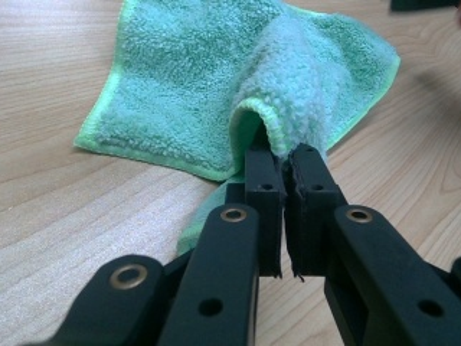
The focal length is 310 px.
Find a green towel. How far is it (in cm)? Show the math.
Pixel: (231, 65)
Edge pixels: (113, 59), (360, 117)
Span in pixels = √((360 - 113)² + (117 - 59)²) = 254 px
Physical span ≈ 15.3 cm
Depth = focal length · physical span / span in pixels = 310 · 15.3 / 254 = 18.7 cm
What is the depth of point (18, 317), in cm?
10.4
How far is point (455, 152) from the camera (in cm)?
24.9
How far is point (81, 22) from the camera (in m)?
0.181
